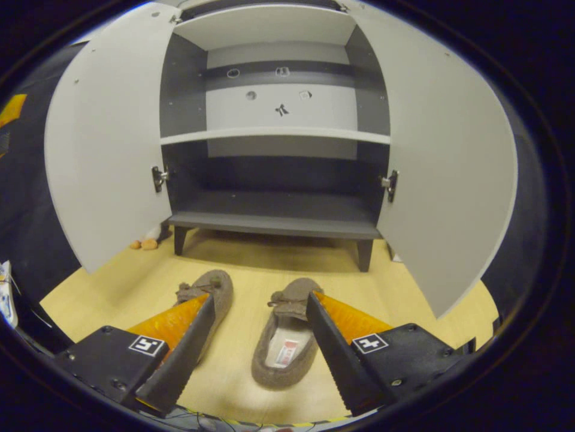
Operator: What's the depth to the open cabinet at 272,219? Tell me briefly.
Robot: The depth is 38.4 centimeters.
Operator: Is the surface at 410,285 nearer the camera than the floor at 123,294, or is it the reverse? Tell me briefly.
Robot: The floor at 123,294 is the nearer one.
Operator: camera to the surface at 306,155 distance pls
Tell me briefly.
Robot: Looks like 56.3 centimeters.
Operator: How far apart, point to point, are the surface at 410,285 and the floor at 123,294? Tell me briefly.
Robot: 64.7 centimeters
